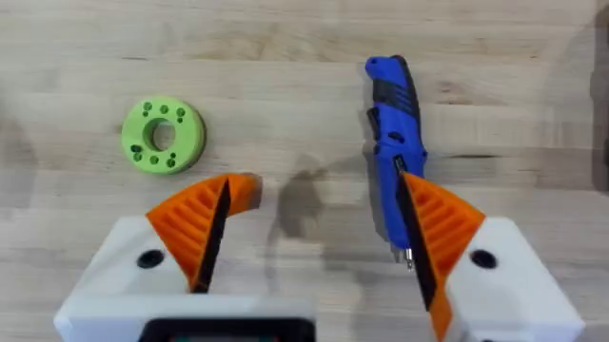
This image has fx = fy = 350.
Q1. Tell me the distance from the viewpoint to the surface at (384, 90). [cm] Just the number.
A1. 36.0

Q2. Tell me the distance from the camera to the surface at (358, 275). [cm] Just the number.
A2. 38.5

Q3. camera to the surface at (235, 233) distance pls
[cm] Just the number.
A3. 39.5

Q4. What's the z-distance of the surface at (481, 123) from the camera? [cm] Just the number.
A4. 38.7

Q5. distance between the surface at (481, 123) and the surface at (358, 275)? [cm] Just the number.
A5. 21.7

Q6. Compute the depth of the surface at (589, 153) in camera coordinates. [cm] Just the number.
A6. 37.9

